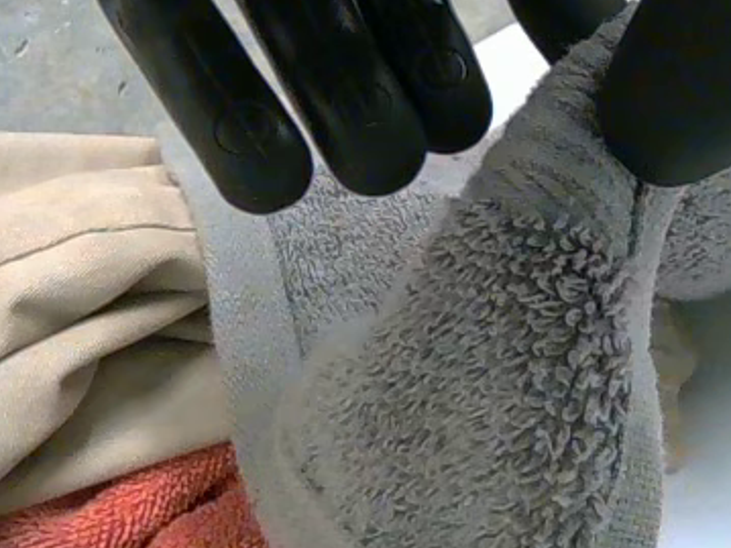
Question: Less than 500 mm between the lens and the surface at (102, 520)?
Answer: yes

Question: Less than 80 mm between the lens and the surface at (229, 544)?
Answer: no

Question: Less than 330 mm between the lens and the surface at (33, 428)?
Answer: yes

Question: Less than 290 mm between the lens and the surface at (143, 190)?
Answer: yes

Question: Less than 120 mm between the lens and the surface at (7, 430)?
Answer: no

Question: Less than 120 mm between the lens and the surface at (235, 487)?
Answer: no

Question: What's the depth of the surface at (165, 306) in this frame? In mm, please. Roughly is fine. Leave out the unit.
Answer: 202

